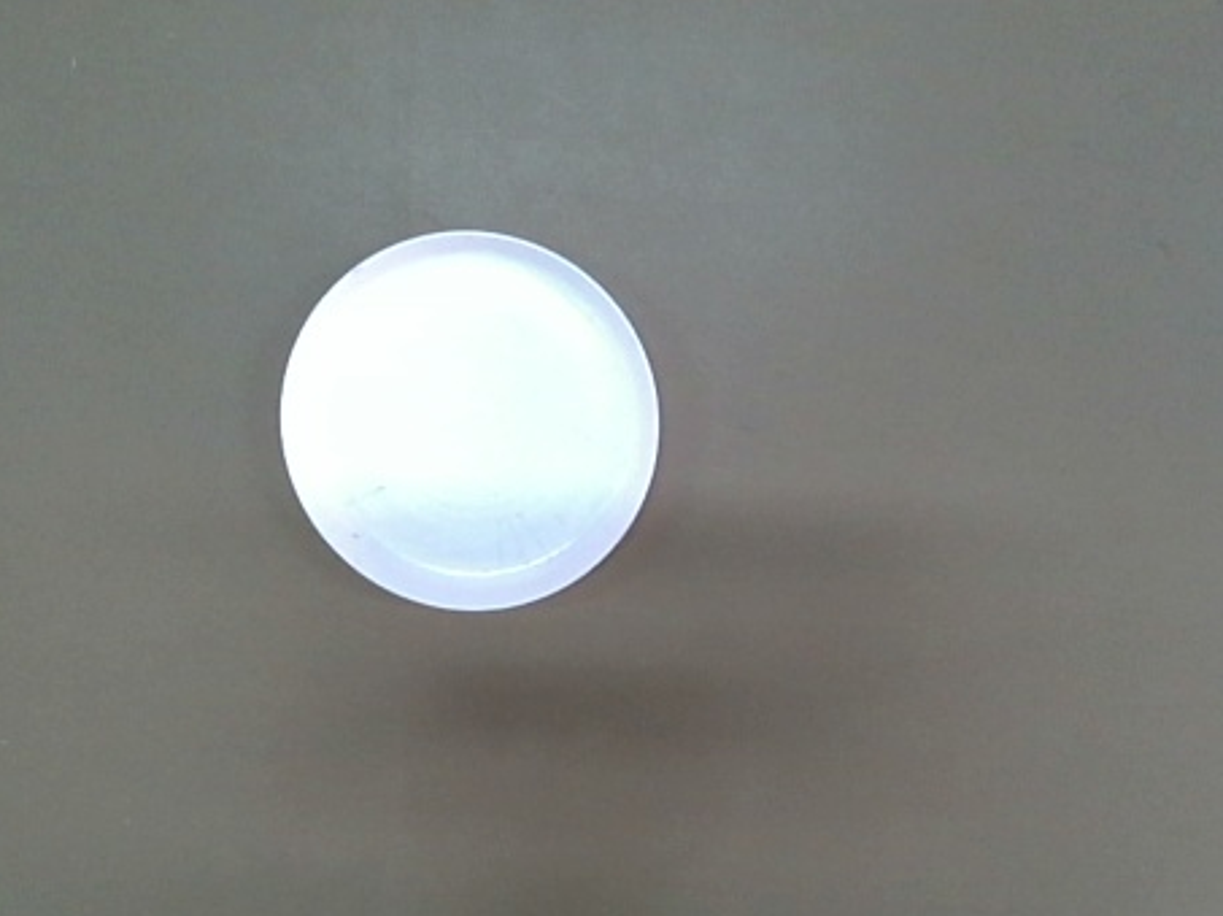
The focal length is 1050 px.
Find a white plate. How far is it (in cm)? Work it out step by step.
Position in the image: (471, 422)
Opposite edges: (471, 231), (471, 612)
Size in the image = 612 - 231 = 381 px
Physical size ≈ 18.6 cm
Distance = focal length * physical size / size in the image = 1050 * 18.6 / 381 = 51.3 cm
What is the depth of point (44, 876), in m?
0.591
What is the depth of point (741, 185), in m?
0.502
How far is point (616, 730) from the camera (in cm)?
57.0
